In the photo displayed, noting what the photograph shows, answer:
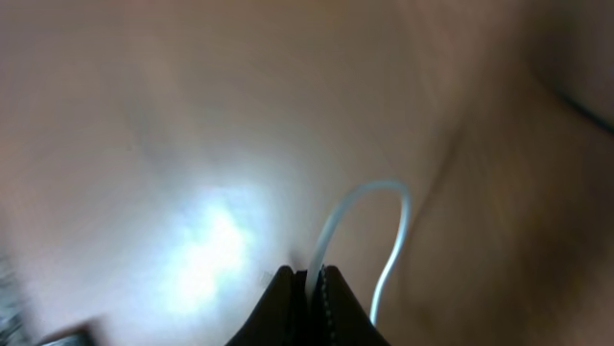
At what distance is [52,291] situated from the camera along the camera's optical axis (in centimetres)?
30.5

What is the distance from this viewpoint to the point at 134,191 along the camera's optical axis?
28.4cm

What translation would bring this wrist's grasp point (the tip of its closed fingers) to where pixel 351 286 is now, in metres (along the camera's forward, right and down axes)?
(0.179, 0.038, 0.066)

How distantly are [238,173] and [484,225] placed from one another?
0.697 feet

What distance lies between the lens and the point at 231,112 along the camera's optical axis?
267 mm

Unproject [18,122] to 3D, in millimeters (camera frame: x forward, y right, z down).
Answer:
(288, -272, -47)

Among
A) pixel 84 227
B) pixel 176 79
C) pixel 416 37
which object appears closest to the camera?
pixel 416 37

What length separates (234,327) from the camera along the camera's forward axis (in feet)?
0.949

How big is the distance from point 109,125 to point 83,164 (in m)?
0.046

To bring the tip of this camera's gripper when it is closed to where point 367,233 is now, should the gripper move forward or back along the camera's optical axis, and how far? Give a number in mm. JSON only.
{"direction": "forward", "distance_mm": 172}

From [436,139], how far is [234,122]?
170 mm

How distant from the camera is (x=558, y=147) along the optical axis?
0.245 meters

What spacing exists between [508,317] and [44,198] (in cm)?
43.6

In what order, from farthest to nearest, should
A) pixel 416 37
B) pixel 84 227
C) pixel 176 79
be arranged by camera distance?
pixel 84 227
pixel 176 79
pixel 416 37

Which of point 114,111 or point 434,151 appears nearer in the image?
point 434,151

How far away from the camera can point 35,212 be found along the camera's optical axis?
0.975ft

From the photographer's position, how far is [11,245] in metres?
0.304

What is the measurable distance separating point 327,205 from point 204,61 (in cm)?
16.1

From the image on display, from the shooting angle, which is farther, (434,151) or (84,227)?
(84,227)

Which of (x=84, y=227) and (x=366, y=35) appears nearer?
(x=366, y=35)

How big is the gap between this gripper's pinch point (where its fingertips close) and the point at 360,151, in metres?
0.179

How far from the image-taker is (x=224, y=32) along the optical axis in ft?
0.855

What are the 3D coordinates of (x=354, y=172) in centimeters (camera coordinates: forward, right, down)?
(26.3, 3.8, -0.1)

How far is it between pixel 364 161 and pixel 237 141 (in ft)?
0.360

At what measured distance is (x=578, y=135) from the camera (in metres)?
0.242

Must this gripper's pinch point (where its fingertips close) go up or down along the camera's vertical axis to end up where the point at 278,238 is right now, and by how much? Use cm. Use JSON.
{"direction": "down", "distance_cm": 2.4}

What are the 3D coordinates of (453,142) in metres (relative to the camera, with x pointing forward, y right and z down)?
(0.252, 0.117, -0.025)
